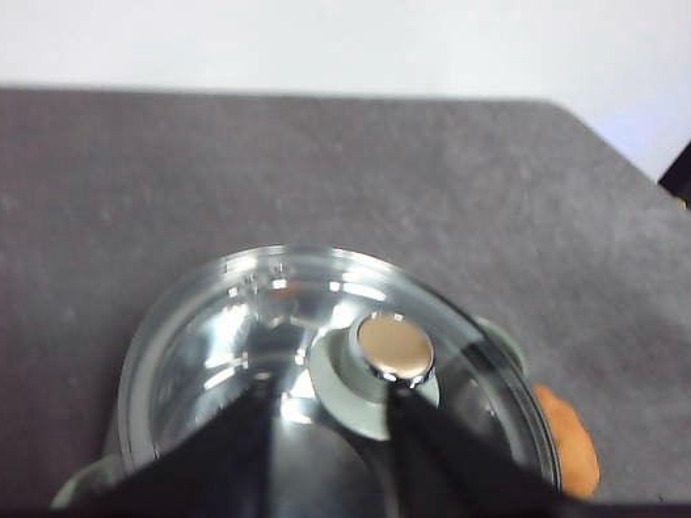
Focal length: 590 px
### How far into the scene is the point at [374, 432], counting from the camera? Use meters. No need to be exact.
0.28

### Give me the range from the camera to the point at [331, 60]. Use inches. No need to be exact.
33

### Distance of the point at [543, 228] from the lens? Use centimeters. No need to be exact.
80

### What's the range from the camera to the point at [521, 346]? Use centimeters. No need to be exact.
62

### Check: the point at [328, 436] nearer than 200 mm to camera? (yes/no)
no

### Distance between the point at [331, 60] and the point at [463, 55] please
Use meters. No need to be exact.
0.24

